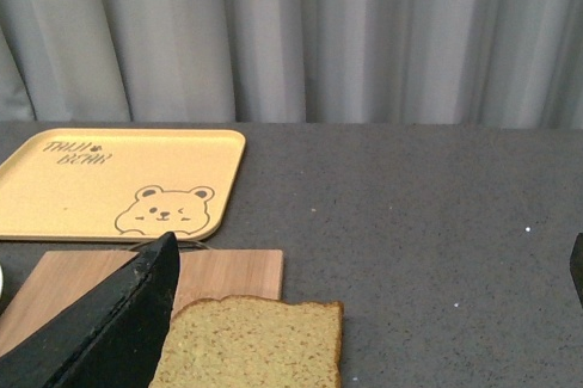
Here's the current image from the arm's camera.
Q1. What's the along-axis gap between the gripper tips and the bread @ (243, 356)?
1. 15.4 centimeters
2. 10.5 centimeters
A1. 1

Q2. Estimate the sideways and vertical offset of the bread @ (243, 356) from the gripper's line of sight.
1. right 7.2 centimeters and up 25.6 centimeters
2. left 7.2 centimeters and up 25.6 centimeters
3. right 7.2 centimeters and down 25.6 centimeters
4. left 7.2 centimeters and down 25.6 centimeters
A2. 4

